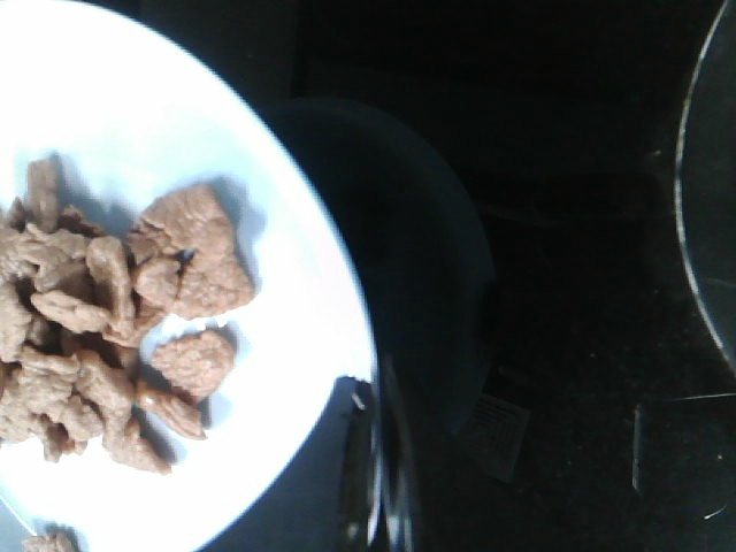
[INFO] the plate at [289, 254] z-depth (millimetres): 145
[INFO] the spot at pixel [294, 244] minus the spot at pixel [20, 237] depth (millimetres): -27
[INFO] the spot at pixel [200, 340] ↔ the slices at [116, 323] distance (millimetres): 25
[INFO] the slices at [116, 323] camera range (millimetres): 166
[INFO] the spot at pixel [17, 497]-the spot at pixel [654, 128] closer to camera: spot at pixel [654, 128]
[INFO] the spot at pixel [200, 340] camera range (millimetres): 164
